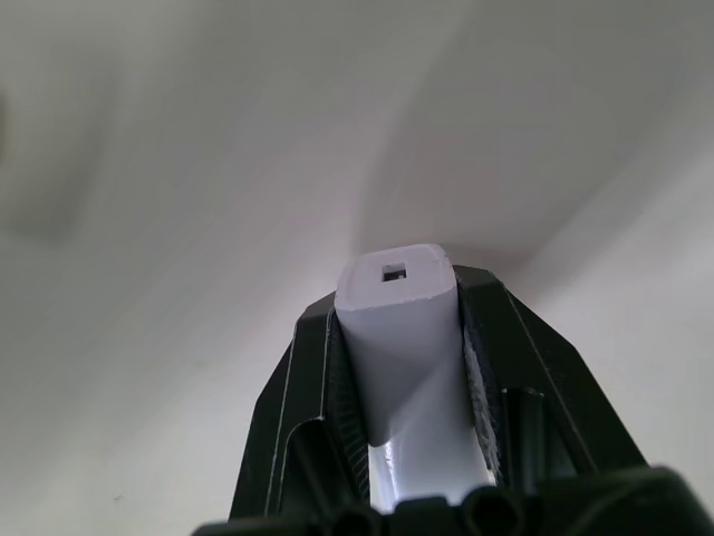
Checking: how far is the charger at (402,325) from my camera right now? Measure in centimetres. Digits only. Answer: 7.4
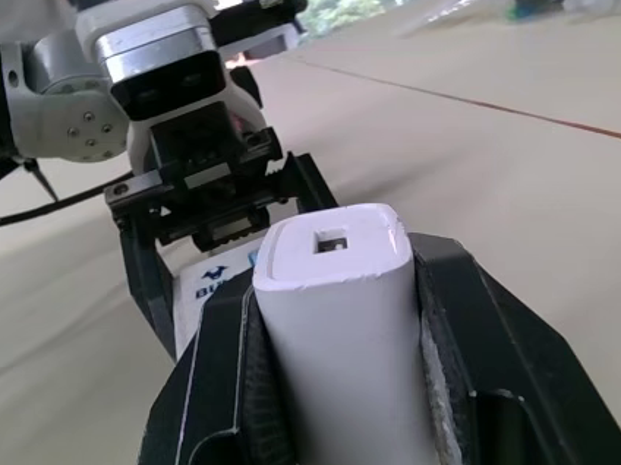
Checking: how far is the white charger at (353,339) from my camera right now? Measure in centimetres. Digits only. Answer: 7.5
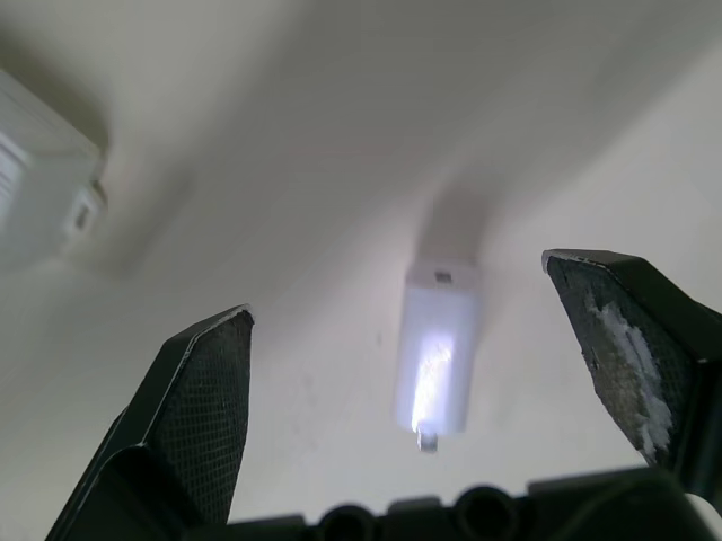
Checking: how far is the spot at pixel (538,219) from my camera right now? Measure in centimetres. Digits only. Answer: 13.4
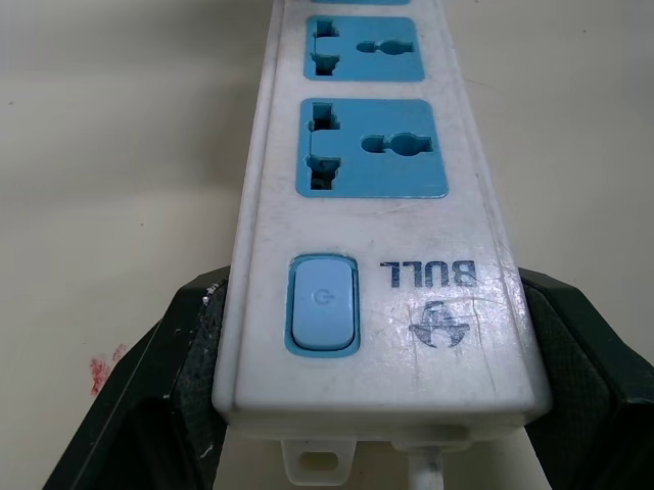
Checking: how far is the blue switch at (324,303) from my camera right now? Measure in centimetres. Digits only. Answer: 7.2
